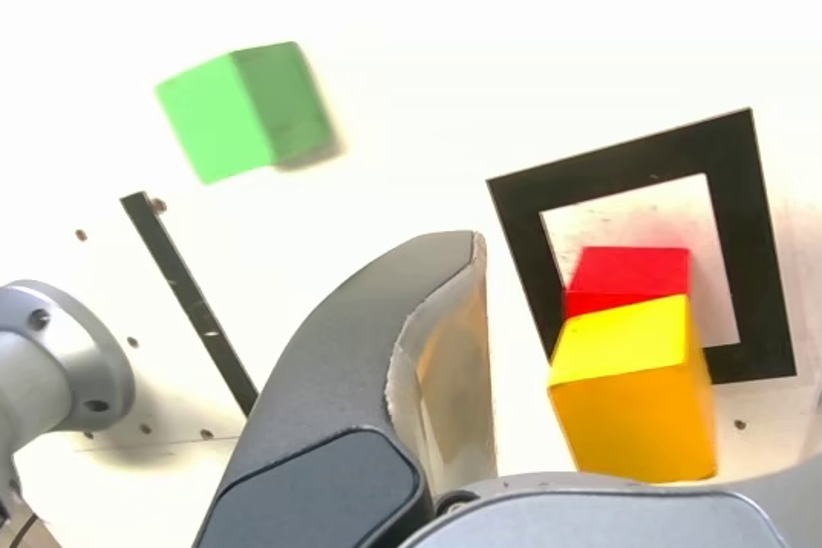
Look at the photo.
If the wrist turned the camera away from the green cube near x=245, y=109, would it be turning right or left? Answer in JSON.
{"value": "right"}

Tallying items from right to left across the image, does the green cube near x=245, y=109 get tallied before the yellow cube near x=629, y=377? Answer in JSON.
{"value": "no"}

